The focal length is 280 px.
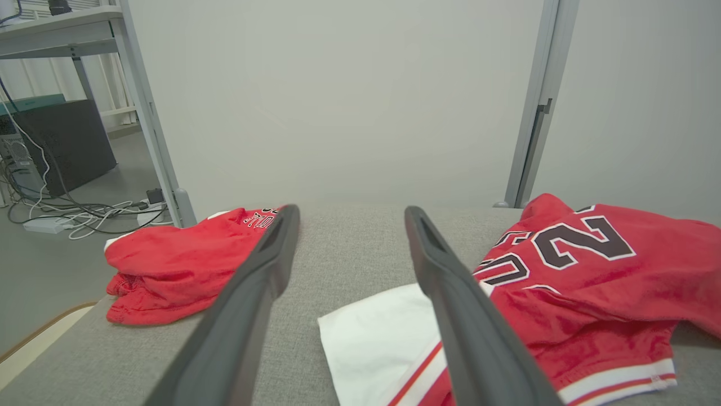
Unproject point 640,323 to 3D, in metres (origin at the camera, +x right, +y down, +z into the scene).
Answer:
(0.214, 0.095, 0.201)

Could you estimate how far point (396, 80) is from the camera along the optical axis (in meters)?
0.643

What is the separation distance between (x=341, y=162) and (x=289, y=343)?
1.847 feet

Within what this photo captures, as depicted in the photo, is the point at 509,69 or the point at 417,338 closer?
the point at 417,338

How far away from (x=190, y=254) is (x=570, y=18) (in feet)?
2.583

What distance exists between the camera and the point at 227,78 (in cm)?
69.8

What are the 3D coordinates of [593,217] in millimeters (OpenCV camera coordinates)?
(220, 18, 256)

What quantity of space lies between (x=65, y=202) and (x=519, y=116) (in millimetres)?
1984

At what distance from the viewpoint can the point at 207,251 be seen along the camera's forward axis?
0.940 ft

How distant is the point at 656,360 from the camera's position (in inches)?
7.20

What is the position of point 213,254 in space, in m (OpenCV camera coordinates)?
(-0.152, 0.058, 0.286)

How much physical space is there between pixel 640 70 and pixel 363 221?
0.685 meters

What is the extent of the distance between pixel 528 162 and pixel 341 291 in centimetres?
62.8

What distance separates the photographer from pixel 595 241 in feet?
0.788

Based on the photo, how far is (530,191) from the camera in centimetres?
70.7

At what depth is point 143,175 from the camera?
1.605 m

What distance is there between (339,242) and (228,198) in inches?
25.09

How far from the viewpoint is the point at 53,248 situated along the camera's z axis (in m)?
0.999

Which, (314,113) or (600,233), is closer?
(600,233)

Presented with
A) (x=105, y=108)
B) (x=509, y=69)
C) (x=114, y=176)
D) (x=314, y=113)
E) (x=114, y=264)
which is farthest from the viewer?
(x=105, y=108)

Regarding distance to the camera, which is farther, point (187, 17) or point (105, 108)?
point (105, 108)

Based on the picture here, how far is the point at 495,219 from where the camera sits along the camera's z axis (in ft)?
1.309

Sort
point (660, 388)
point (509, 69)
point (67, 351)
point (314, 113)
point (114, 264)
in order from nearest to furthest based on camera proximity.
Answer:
point (660, 388) → point (67, 351) → point (114, 264) → point (509, 69) → point (314, 113)
